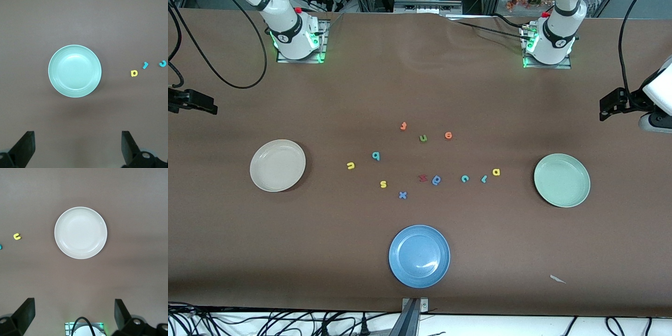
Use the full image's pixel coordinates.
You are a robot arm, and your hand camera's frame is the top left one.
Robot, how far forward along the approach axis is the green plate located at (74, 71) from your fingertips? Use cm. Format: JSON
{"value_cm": 40.6}
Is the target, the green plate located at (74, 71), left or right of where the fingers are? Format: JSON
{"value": "left"}
